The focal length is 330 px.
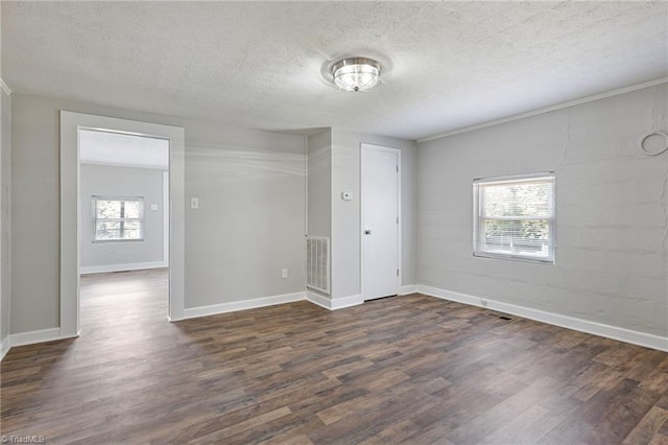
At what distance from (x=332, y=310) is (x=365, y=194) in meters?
1.67

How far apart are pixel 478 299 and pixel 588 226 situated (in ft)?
5.22

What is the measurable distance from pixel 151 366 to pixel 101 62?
2.39 m

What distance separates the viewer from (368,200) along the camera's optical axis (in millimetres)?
4801

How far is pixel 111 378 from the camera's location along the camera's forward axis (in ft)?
8.21

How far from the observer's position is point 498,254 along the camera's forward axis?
4.27 m

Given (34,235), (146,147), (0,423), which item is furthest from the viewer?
(146,147)

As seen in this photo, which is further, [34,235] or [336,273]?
[336,273]

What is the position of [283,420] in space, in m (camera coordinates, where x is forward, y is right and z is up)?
(1.99, -0.30, -1.18)

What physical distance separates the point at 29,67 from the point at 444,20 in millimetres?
3078

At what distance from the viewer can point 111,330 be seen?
11.7ft

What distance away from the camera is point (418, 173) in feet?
17.5

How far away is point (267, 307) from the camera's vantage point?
4.45m

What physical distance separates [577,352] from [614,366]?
28 centimetres

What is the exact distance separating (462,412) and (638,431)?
929mm

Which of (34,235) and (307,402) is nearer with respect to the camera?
(307,402)

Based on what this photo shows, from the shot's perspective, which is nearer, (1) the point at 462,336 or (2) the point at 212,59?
(2) the point at 212,59

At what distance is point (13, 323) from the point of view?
314 cm

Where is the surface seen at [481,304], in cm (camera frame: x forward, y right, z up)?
(442, 195, -108)

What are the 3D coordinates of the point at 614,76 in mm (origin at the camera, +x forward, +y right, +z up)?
(2852, 2390, 1242)

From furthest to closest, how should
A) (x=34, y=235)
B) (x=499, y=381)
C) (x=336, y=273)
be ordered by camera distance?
(x=336, y=273) → (x=34, y=235) → (x=499, y=381)

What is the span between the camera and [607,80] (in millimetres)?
2943

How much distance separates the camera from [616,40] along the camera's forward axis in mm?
2238
